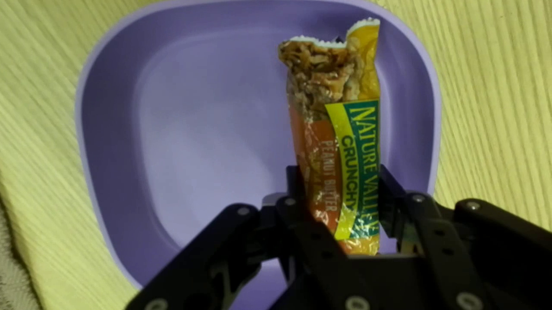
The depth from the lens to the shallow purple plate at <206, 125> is 19 centimetres.
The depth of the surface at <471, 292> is 7 centimetres.
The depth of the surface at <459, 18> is 17 centimetres.
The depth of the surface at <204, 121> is 19 centimetres.
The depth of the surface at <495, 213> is 11 centimetres.
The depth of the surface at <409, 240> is 11 centimetres.
